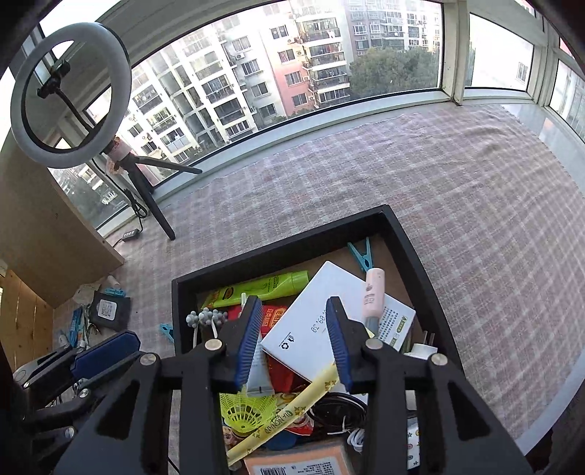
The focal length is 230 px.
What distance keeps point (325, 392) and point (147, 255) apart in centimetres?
45.1

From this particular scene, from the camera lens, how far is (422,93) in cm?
47.0

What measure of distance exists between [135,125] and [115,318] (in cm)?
44.7

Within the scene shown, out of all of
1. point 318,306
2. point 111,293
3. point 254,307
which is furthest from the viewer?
point 111,293

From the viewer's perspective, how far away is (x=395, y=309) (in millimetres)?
225

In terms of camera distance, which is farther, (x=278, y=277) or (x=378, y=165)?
(x=378, y=165)

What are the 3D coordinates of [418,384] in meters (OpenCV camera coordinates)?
(0.046, 0.052, 0.062)

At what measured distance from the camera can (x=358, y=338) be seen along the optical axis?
3.27 inches

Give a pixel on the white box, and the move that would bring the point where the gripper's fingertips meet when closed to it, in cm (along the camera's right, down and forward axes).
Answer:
(311, 329), offset (1.7, 5.0, 8.9)

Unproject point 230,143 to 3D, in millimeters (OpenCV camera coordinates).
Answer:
(-164, -264, 523)

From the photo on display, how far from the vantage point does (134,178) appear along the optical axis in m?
0.334

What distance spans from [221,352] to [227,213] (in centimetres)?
37.1

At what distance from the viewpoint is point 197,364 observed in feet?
0.212

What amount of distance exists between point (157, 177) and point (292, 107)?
0.400 metres

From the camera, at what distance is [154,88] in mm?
339

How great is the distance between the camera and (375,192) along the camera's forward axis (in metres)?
0.359

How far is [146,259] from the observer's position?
0.422 m

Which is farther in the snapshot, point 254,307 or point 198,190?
point 198,190
